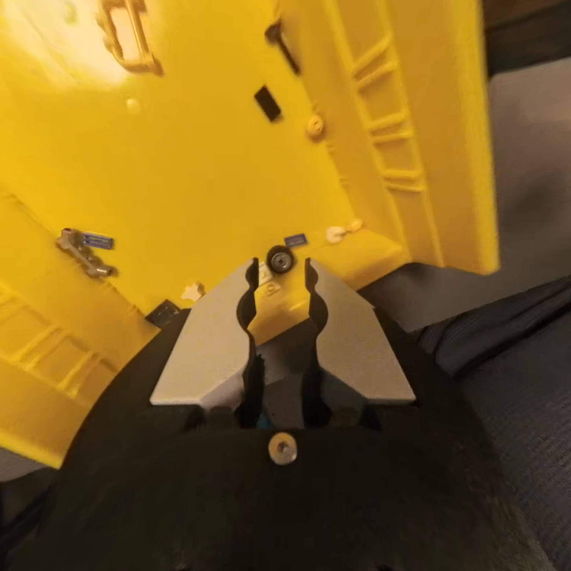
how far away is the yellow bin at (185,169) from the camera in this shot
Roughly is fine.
Looks like 6 inches.
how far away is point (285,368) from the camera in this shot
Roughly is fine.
Looks like 10 inches.
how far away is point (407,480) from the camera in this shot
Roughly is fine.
Looks like 2 inches.
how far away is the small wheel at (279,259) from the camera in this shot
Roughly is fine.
Looks like 7 inches.
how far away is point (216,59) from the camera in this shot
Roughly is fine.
Looks like 5 inches.
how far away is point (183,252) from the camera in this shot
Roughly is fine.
Looks like 7 inches.
